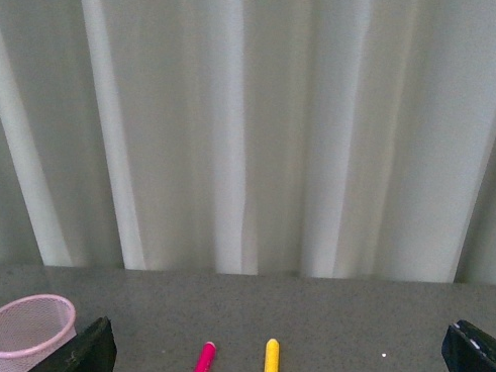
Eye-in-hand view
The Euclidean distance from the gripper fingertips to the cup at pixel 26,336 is 407 millimetres.
